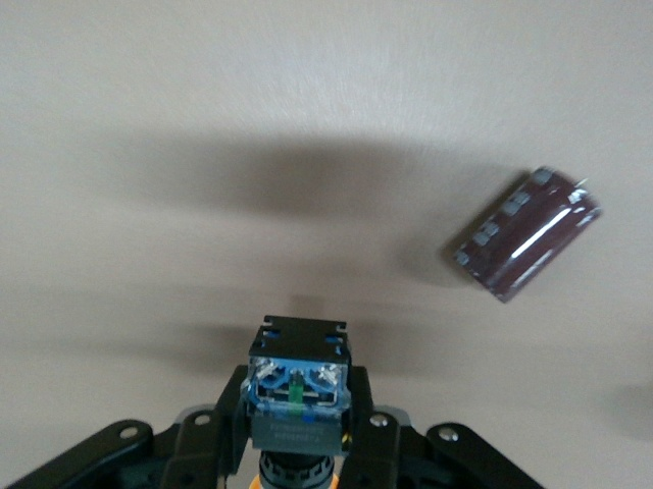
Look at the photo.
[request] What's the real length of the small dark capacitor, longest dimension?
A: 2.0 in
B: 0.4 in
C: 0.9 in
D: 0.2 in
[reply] A
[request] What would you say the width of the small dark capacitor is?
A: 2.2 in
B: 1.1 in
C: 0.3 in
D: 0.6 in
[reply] B
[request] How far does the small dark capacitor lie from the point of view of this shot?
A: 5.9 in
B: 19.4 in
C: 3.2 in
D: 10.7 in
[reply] A
